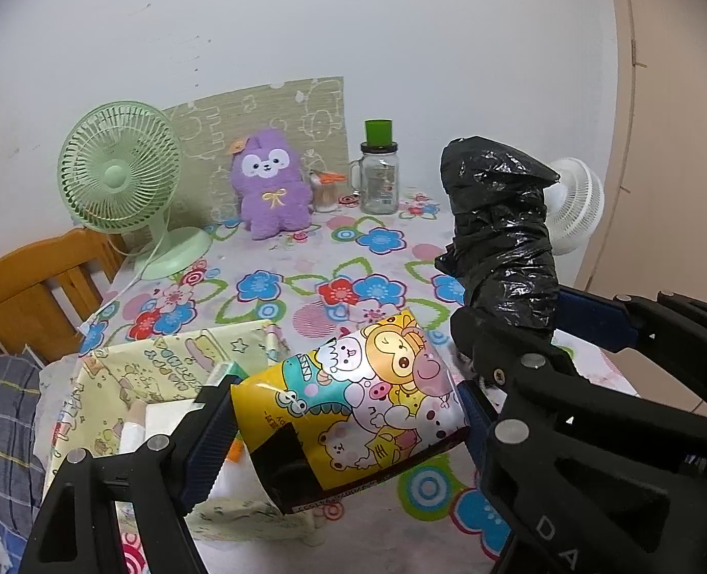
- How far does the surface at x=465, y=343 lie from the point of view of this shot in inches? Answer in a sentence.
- Looking through the camera, the surface at x=465, y=343 is about 4.3 inches away.
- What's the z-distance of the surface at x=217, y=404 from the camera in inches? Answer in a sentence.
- Looking through the camera, the surface at x=217, y=404 is about 3.5 inches away.
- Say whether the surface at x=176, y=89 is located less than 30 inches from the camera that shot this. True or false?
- true
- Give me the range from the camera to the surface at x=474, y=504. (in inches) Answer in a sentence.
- The surface at x=474, y=504 sits 7.7 inches from the camera.
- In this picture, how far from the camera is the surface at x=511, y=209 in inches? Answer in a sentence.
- Relative to the camera, the surface at x=511, y=209 sits at a depth of 4.8 inches.
